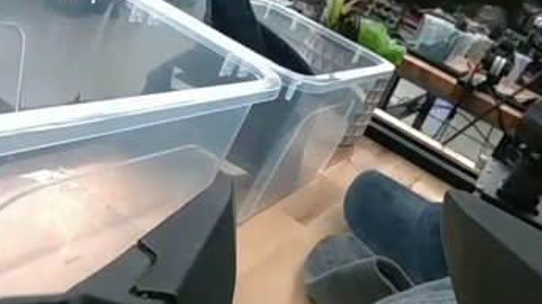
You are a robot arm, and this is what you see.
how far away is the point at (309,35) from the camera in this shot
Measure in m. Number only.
0.618

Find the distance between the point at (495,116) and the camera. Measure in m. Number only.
1.821

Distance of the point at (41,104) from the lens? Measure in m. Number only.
0.412

